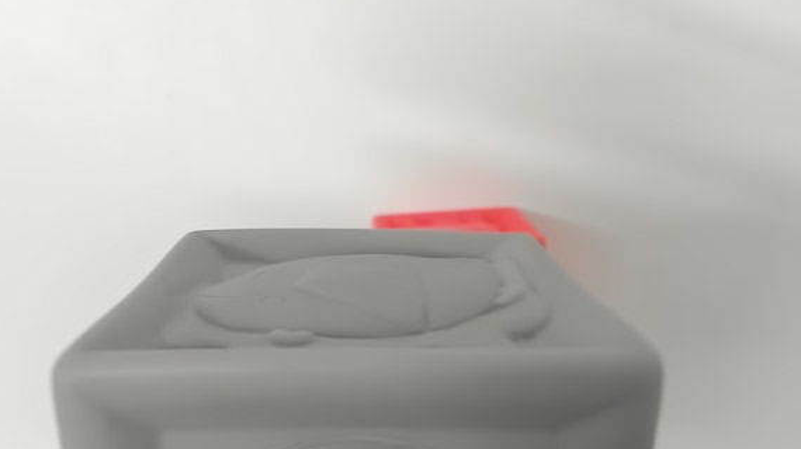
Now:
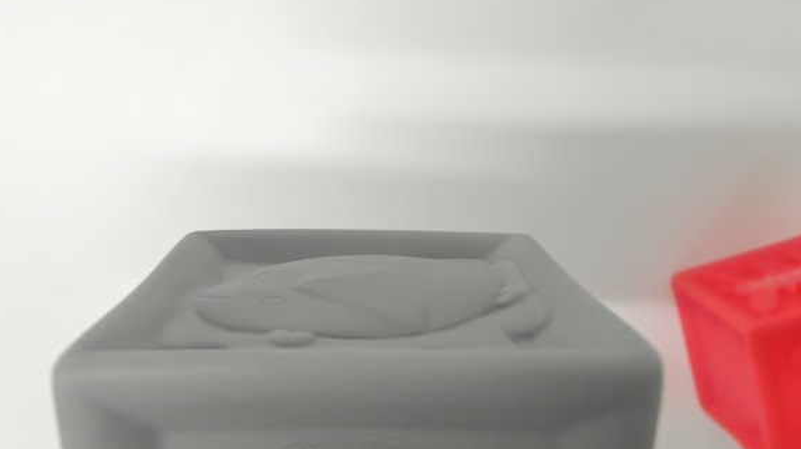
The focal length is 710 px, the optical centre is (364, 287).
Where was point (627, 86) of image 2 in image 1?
[361, 29]
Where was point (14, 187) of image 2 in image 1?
out of view
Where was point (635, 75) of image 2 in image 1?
[369, 21]
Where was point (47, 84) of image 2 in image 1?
out of view
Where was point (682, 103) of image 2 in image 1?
[406, 58]
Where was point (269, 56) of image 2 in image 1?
out of view
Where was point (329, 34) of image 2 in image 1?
out of view
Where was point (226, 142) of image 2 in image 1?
out of view
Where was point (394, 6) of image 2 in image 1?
out of view
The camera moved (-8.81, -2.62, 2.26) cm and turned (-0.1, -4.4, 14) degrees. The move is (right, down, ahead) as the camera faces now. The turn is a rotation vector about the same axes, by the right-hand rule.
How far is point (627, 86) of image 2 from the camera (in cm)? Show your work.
Match in image 1: (361, 29)
Lens distortion: small
With the camera's turn undone = (361, 29) rotated by (0.1, 4.4, -14) degrees = (353, 30)
Shift in x = 353 − 627 = -274 px
Pixels from centre = 353 − 364 = -11 px
Depth = (focal length × move right − pixels from centre × move ahead) / shift = (710 × (-8.81) − (-11) × 2.26) / (-274) = (-6255.1 − (-24.86)) / (-274) = -6230.24 / (-274) = 22.7 cm
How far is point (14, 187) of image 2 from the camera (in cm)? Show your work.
Match in image 1: out of view, so can't triangulate
Estimated depth ≈ 24.0 cm
